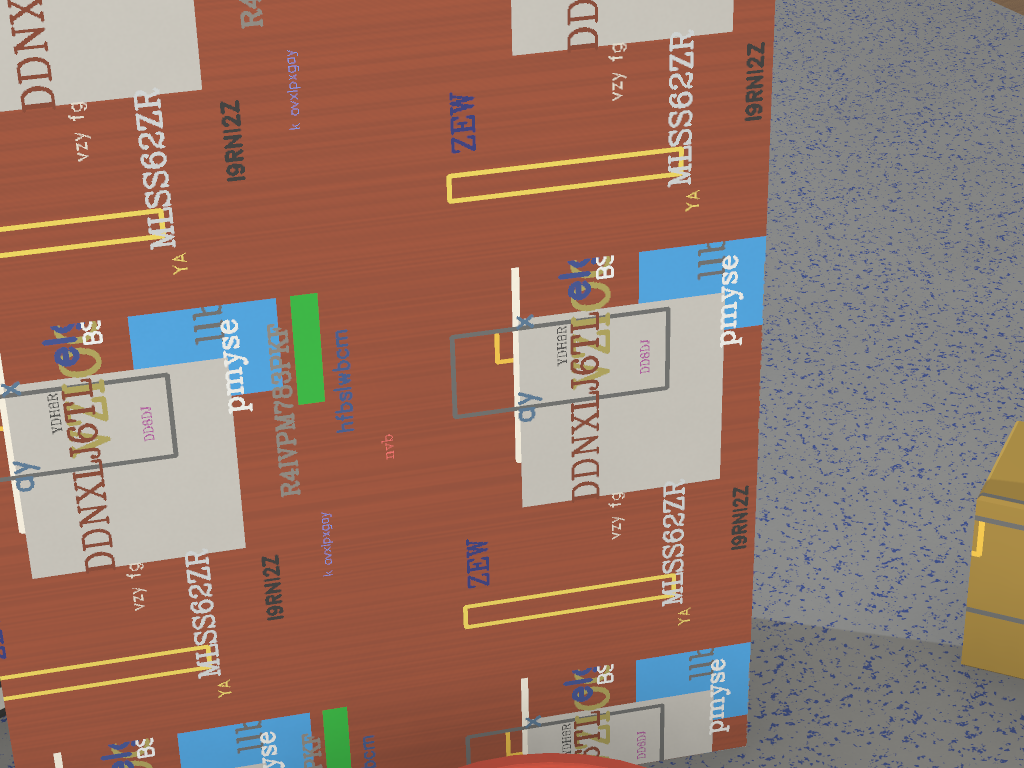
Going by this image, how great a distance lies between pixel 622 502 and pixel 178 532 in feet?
0.299

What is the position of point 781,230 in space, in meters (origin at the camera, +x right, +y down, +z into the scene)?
(0.086, -0.049, 0.744)

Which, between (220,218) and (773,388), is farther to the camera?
(773,388)

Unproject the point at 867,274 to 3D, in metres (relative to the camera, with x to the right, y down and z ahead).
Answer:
(0.109, -0.034, 0.717)

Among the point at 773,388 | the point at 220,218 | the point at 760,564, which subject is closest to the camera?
the point at 220,218

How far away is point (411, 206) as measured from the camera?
43.7 cm

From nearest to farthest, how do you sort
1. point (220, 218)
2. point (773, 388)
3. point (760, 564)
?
point (220, 218) < point (760, 564) < point (773, 388)

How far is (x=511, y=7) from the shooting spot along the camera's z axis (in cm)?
42.2

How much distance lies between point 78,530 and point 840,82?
1.507 ft

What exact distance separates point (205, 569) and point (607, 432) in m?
0.085

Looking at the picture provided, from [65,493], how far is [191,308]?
46 mm

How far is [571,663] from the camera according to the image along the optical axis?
1.640ft

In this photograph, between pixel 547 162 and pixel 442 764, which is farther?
pixel 442 764

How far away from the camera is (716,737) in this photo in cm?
52.0

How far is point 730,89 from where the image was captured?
0.440 metres

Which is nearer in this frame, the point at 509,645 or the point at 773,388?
the point at 509,645

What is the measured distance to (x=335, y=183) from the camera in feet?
1.415

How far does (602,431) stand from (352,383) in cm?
5.4

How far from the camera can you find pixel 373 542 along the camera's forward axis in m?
0.473

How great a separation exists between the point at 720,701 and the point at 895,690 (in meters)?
0.050

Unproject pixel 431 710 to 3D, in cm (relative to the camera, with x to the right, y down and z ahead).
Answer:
(-1.7, 6.9, 49.8)

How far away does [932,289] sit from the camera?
2.321 feet

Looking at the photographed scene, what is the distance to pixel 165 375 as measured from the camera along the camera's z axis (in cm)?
44.3
